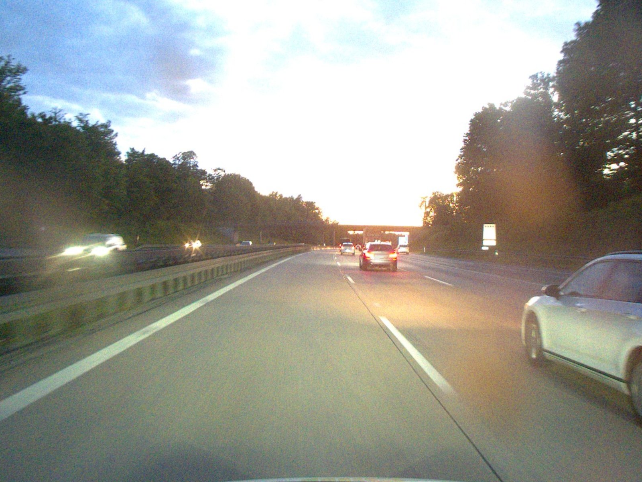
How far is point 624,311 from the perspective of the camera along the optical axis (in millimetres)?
6007

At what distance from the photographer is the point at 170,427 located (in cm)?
526

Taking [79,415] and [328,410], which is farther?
[328,410]

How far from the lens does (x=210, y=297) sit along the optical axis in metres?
16.7

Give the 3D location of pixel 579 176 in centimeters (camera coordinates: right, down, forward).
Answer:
(2944, -696, 7388)

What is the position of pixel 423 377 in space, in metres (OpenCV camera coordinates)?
(1.15, 1.46, 7.28)

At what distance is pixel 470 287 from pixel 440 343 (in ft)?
41.4

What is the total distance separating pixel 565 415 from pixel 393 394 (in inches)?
63.0

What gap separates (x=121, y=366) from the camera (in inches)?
299

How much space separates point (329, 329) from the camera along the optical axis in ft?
36.3

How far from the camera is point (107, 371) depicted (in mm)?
7311

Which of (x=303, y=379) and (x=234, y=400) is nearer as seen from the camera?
(x=234, y=400)

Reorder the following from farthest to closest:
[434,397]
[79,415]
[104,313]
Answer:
[104,313], [434,397], [79,415]

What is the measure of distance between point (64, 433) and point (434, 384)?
370cm

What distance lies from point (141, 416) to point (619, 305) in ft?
14.8

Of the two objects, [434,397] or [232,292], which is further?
[232,292]

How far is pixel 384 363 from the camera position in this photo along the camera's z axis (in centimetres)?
807

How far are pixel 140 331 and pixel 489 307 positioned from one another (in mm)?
8484

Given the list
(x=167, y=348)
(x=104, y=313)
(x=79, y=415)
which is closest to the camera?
(x=79, y=415)

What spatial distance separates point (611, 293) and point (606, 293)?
69mm

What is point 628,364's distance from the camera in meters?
5.85

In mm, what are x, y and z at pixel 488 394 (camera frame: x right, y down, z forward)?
(1674, 1466, 6509)

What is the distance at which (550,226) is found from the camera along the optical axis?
59.5 metres
